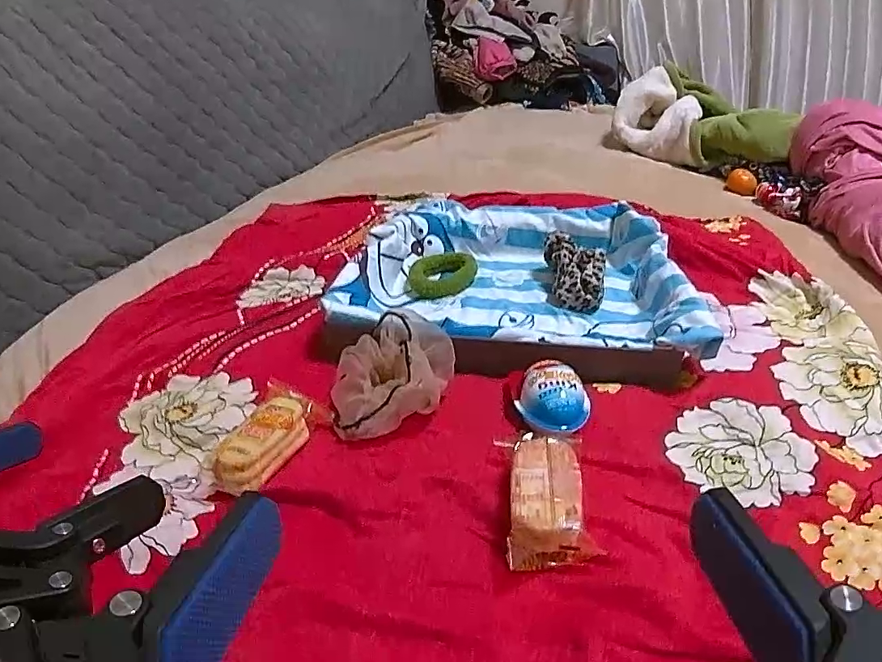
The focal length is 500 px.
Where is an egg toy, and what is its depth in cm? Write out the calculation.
Pixel: (555, 409)
Endpoints: (521, 387), (589, 412)
Apparent size = sqrt((589 - 521)^2 + (412 - 387)^2) = 72 px
Real size ≈ 4.9 cm
Depth = focal length * real size / apparent size = 500 * 4.9 / 72 = 34.0 cm
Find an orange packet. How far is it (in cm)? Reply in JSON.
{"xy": [547, 502], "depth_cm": 24.9}
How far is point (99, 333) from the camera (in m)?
0.43
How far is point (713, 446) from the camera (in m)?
0.32
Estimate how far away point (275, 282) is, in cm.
52.8
